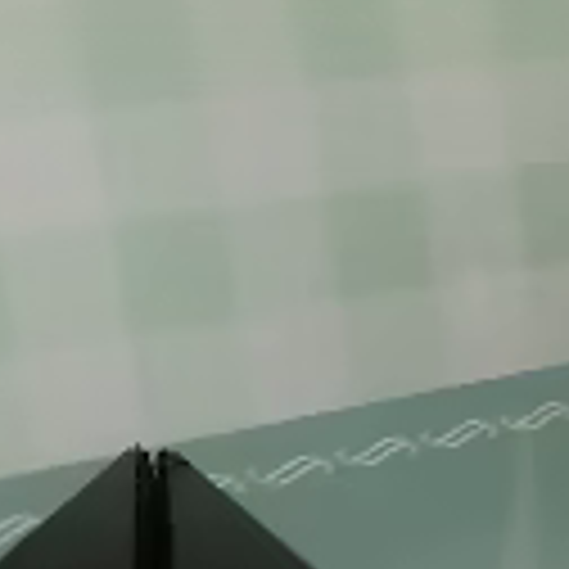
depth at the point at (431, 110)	40.5 cm
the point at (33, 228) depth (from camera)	34.5 cm
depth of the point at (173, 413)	36.5 cm
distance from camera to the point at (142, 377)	36.0 cm
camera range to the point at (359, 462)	39.4 cm
